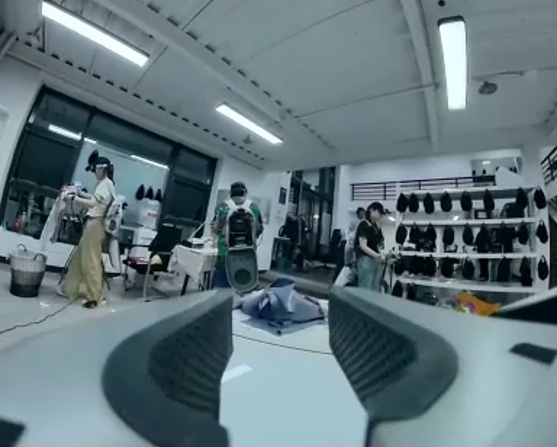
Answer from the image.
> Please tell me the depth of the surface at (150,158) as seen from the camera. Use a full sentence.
The z-distance from the camera to the surface at (150,158) is 3.53 m.
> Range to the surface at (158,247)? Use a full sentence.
From the lens, the surface at (158,247) is about 2.90 m away.
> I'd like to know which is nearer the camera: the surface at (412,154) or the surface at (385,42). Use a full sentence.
Between the surface at (412,154) and the surface at (385,42), the one that comes first in depth is the surface at (385,42).
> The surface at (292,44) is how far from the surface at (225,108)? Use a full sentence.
Measured in 3D, the distance from the surface at (225,108) to the surface at (292,44) is 1.12 m.
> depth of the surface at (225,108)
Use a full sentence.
By my estimate, the surface at (225,108) is 2.42 m from the camera.
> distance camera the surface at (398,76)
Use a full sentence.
Along the camera's viewing axis, the surface at (398,76) is 1.88 m out.
